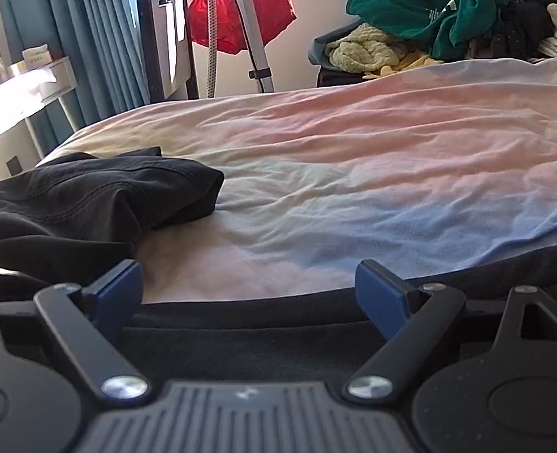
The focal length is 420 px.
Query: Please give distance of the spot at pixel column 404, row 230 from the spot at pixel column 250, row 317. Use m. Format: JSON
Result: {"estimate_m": 0.169}
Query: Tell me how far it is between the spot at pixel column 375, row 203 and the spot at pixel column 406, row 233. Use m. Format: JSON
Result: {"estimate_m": 0.063}
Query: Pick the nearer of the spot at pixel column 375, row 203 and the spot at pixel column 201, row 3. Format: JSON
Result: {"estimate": "spot at pixel column 375, row 203"}
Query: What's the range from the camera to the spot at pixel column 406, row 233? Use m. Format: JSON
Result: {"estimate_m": 0.375}
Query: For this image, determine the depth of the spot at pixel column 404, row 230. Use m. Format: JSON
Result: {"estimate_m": 0.377}
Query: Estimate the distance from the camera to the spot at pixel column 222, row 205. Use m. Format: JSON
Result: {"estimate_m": 0.475}
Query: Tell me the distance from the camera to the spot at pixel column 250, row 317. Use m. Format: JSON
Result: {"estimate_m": 0.294}
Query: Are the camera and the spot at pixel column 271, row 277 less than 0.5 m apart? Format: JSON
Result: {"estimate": true}
